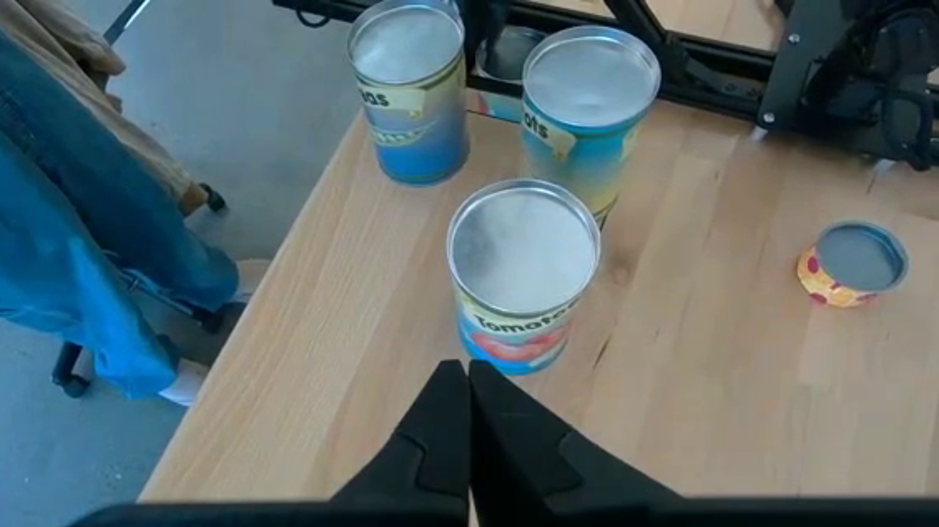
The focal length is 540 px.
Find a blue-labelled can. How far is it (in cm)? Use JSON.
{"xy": [406, 34], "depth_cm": 28.4}
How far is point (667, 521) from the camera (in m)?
0.034
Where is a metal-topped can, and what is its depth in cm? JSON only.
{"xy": [526, 235], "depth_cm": 24.1}
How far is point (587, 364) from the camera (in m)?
0.453
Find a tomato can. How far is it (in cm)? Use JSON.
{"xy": [853, 265], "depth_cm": 42.5}
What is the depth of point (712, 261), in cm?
47.5
